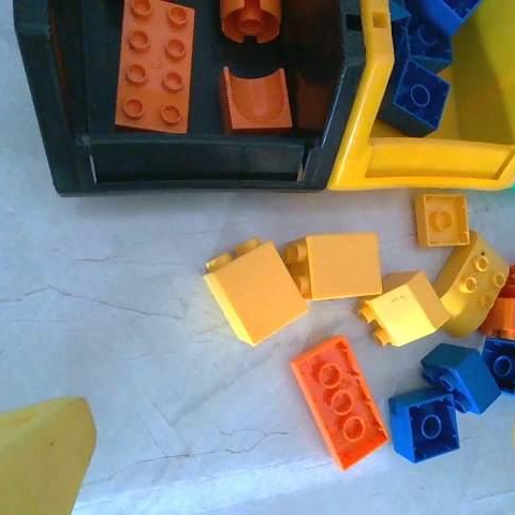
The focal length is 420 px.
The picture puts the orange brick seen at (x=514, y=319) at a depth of 244mm.
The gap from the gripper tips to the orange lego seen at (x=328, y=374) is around 136mm.
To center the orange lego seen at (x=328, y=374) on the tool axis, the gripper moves 15mm to the right and 82mm down.
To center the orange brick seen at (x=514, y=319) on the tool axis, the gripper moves 125mm to the right and 66mm down.
